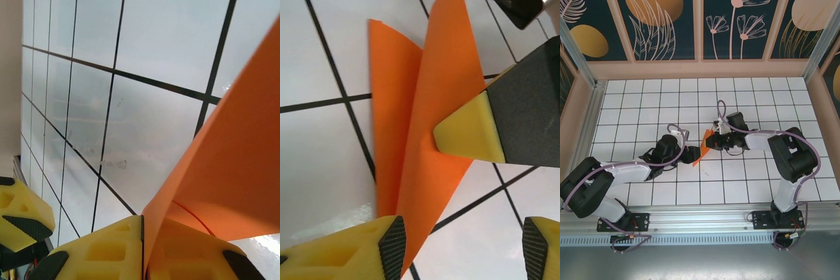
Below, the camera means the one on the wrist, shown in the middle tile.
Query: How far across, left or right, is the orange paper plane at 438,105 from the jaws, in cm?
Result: 1.4 left
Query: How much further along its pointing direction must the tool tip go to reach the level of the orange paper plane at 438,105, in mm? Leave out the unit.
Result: 72
